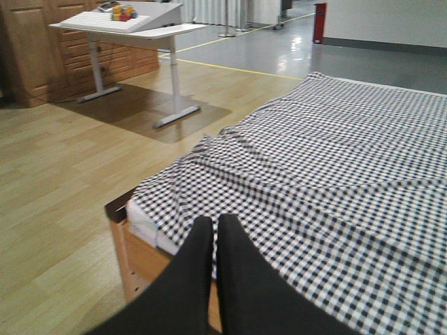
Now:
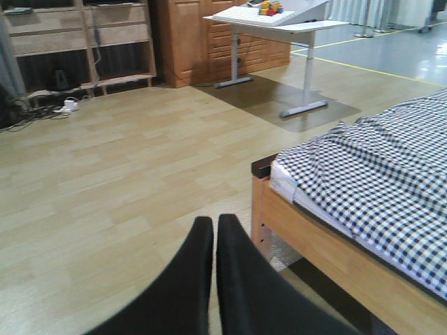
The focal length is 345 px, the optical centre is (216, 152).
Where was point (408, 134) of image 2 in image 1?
[269, 142]
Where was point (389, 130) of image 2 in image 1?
[250, 140]
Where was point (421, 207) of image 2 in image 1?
[287, 231]
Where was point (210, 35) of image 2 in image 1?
[63, 44]
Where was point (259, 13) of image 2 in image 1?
[112, 19]
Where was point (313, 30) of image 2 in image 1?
[172, 35]
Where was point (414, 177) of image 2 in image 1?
[276, 197]
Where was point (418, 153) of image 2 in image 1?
[279, 162]
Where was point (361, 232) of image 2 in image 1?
hidden
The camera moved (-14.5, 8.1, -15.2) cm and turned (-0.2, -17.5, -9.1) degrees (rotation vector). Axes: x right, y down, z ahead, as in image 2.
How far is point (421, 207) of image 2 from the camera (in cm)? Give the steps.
Same point in image 1: (287, 231)
Lens distortion: small
Without the rotation = (287, 231) rotated by (0.2, 17.5, 9.1) degrees = (392, 259)
Shift in y = 259 − 207 = 52 px
Pixels from centre = 259 − 152 = 107 px
Depth = (focal length × move down − pixels from centre × move ahead) ÷ shift = (345 × 8.1 − 107 × (-15.2)) ÷ 52 = (2794.5 − (-1626.4)) ÷ 52 = 4420.9 ÷ 52 = 85.0 cm
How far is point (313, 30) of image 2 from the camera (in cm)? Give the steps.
Same point in image 1: (172, 35)
Lens distortion: small
Without the rotation = (172, 35) rotated by (0.2, 17.5, 9.1) degrees = (298, 35)
Shift in x = 298 − 313 = -15 px
Pixels from centre = 298 − 216 = 82 px
Depth = (focal length × move right − pixels from centre × move ahead) ÷ shift = (345 × (-14.5) − 82 × (-15.2)) ÷ (-15) = (-5002.5 − (-1246.4)) ÷ (-15) = -3756.1 ÷ (-15) = 250.4 cm
